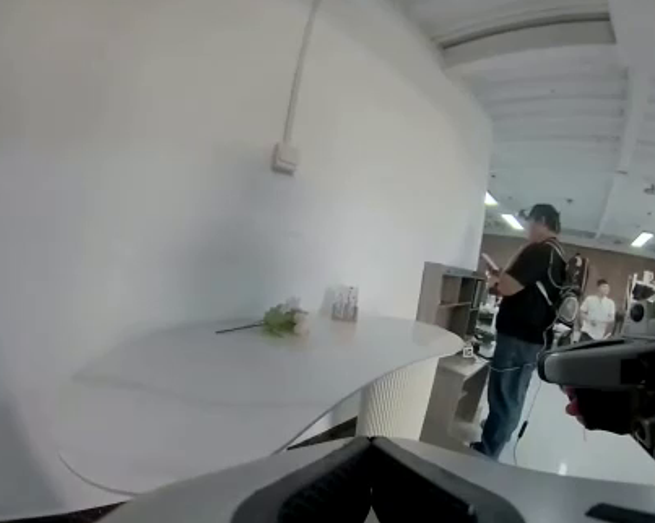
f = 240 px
1. How far is the spot at (x=468, y=231) from me, looking through this camera? (in cm) Number only.
201.1
2. Determine the distance from the spot at (x=468, y=231) to the spot at (x=431, y=249). (in cm) Number only.
69.3
3. distance from camera to the spot at (x=559, y=260)? (in cm) Number only.
115.7
4. Say the depth of the spot at (x=431, y=249). (in cm) Number only.
162.2
5. How far is the spot at (x=223, y=457) from where the picture was taken? (in cm) Number only.
25.4
6. Check which of the spot at (x=478, y=176) and the spot at (x=228, y=369) is farther from the camera.
spot at (x=478, y=176)
7. I want to know how far the spot at (x=203, y=145) is from the camera. (in cm) Number only.
77.7
